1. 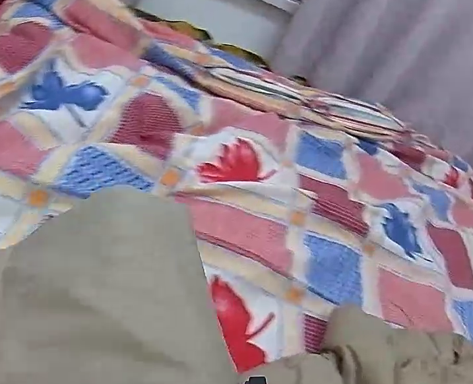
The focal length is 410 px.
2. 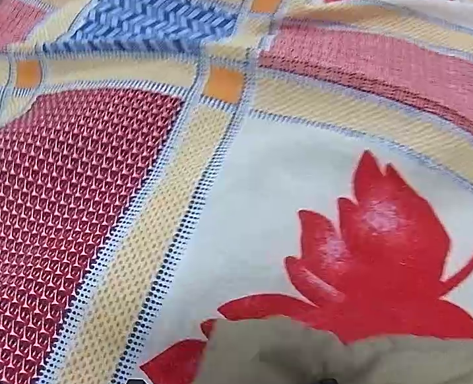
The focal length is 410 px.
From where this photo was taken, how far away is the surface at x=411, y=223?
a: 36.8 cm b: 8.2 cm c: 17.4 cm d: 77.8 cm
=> c
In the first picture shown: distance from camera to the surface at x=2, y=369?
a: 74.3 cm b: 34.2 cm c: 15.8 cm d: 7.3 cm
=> d
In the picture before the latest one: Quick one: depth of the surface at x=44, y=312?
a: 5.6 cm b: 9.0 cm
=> b
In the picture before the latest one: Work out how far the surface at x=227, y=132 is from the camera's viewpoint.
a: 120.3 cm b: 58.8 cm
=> b
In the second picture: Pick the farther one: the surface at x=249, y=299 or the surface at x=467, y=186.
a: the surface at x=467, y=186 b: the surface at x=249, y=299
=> a
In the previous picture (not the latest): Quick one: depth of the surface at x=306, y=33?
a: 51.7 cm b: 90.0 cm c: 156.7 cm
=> b
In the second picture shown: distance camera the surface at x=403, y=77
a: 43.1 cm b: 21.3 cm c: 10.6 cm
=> b
